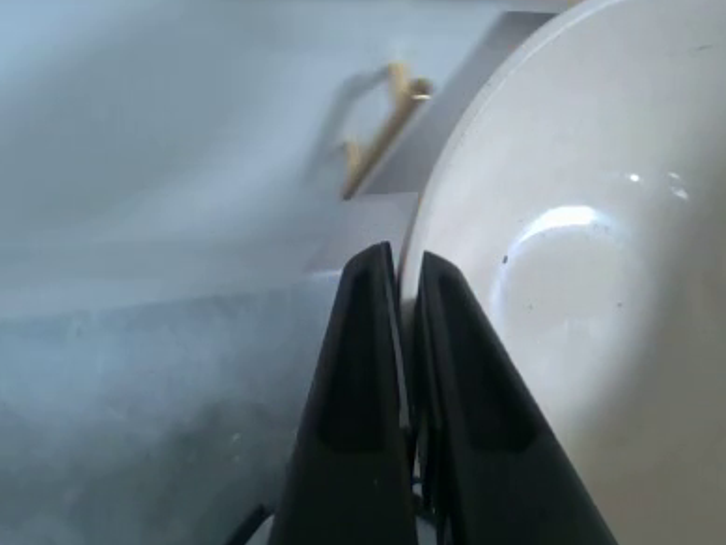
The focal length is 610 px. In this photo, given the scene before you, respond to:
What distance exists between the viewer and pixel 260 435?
88.9cm

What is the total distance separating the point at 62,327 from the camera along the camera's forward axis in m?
0.82

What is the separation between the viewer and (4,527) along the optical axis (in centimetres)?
77.2

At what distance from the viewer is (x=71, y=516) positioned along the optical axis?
2.618 ft

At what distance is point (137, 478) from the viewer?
828 millimetres

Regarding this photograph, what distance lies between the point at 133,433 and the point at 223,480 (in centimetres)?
14.2

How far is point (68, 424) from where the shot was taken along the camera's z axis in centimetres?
81.0

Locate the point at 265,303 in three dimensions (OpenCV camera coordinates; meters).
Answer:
(-0.147, 0.047, 0.923)

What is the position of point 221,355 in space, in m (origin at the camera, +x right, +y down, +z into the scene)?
(-0.208, 0.122, 0.889)

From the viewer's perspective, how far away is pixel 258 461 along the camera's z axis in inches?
34.69

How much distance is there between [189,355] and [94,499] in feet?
0.75

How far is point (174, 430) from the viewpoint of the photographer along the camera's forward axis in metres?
0.85

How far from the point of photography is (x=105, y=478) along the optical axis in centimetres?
81.6

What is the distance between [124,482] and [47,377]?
0.577 feet

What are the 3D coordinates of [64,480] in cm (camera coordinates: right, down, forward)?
(-40.1, 27.9, 80.0)

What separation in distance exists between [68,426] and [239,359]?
0.25 metres
